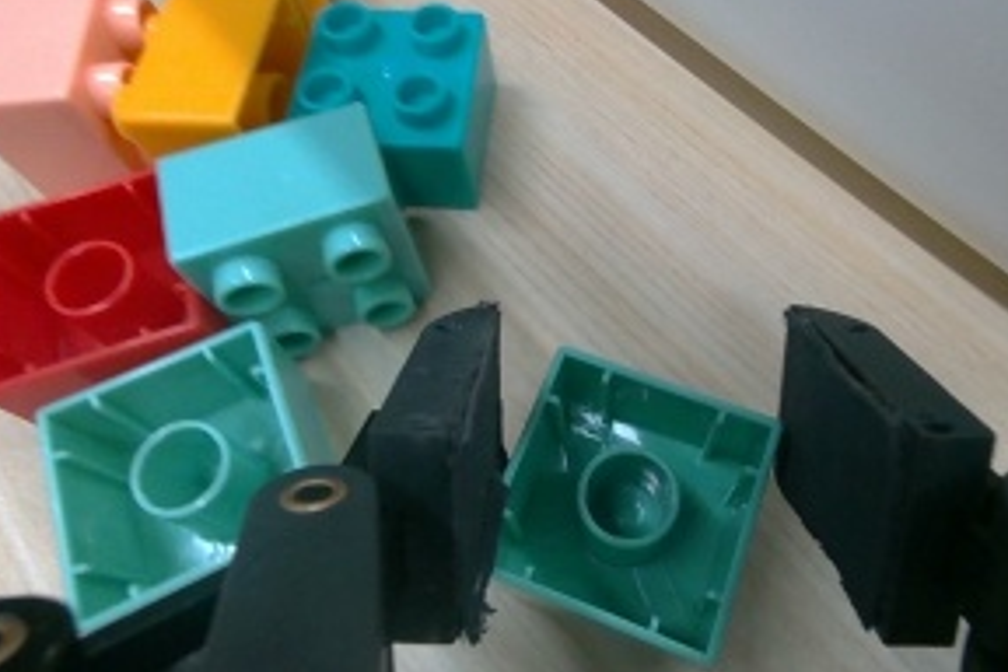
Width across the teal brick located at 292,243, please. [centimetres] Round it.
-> 3 cm
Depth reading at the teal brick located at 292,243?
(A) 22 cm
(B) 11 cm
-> B
